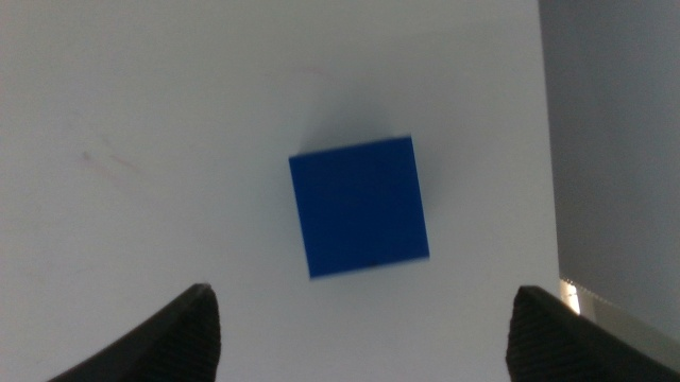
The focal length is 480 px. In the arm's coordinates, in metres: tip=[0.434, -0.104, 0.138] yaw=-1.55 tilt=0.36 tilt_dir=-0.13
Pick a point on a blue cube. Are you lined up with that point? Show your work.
Blue cube: at (359, 205)
Where the gripper would land: (344, 274)
Gap right in the image ≈ 0.006 m
Gap up in the image ≈ 0.028 m
Image right, in the arm's axes = (cos(yaw), sin(yaw)) = (cos(-1.55), sin(-1.55)) = (0.021, -1.000)
Image up, in the arm's axes = (-sin(yaw), cos(yaw)) = (1.000, 0.021)
Move = gap right × image right + gap up × image up = 0.006 × (0.021, -1.000) + 0.028 × (1.000, 0.021) = (0.028, -0.005) m
New position = tip + move = (0.434, -0.104) + (0.028, -0.005) = (0.462, -0.109) m
Distance to move = √(0.028² + (-0.005)²) = 0.028 m
Lined up (within 0.02 m)? 0.028 ≥ 0.02, so no
